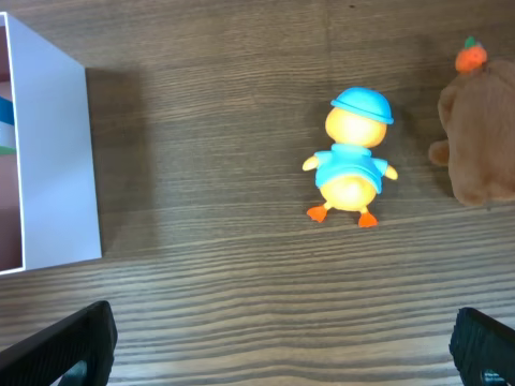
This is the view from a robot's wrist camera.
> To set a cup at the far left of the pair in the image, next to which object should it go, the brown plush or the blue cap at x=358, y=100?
the blue cap
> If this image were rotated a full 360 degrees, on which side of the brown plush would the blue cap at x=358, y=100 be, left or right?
left
